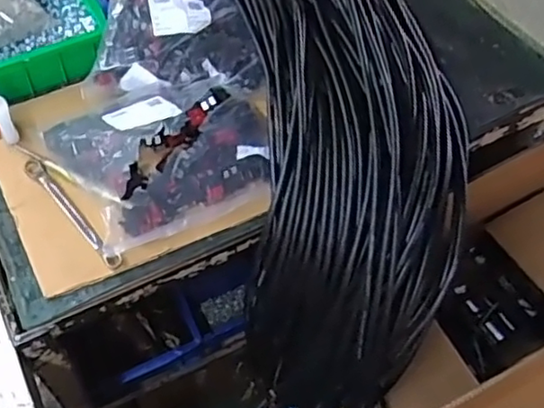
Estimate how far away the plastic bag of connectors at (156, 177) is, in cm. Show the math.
Edge pixels: (70, 179), (256, 106)
Actual size ≈ 23.8 cm
Size in the image = sqrt((256 - 70)^2 + (179 - 106)^2) = 200 px
Focal length ≈ 630 px
Distance from the camera = focal length * actual size / size in the image = 630 * 23.8 / 200 = 75.0 cm
